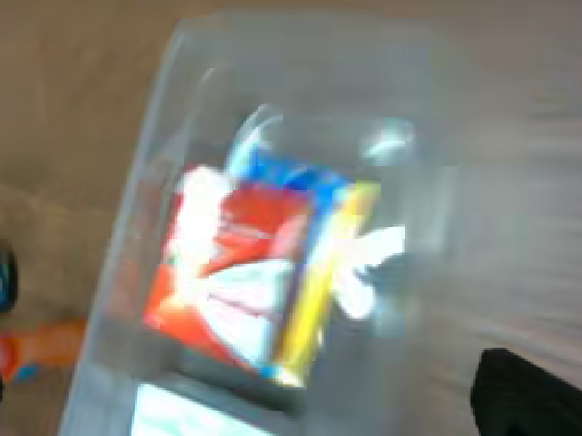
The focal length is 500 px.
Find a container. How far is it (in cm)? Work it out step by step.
Location: (310, 86)
Edge pixels: (114, 233), (428, 270)
Apparent span = sqrt((428 - 114)^2 + (270 - 233)^2) = 316 px
True span ≈ 20.6 cm
Depth = focal length * true span / apparent span = 500 * 20.6 / 316 = 32.6 cm
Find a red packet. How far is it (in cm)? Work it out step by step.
Location: (235, 240)
Edge pixels: (204, 352), (249, 184)
Apparent span = sqrt((249 - 204)^2 + (352 - 184)^2) = 174 px
True span ≈ 9.3 cm
Depth = focal length * true span / apparent span = 500 * 9.3 / 174 = 26.7 cm
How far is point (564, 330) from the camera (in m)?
0.253
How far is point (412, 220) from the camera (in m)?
0.287
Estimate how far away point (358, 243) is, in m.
0.287
